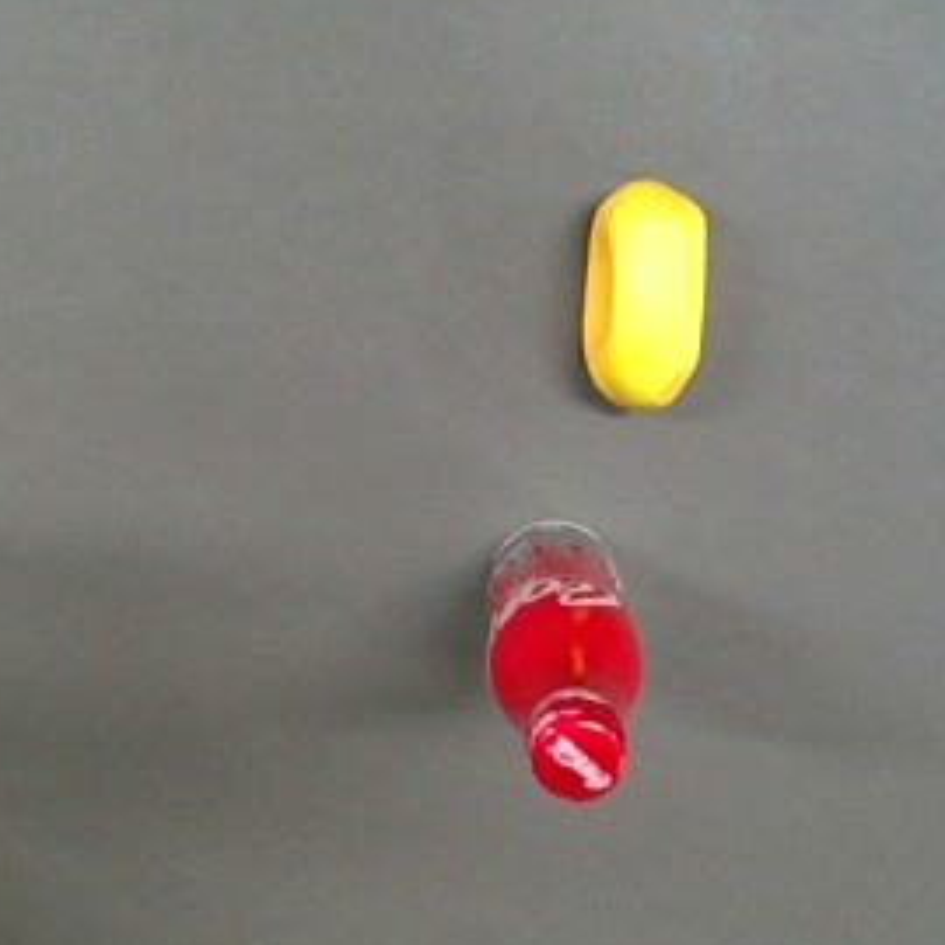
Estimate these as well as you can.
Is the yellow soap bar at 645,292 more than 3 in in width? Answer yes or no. No.
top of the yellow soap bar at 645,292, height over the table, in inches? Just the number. 1.9
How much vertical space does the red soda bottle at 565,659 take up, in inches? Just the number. 7.3
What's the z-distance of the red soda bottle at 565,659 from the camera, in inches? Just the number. 16.5
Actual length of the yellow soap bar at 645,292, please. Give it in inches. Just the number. 3.1
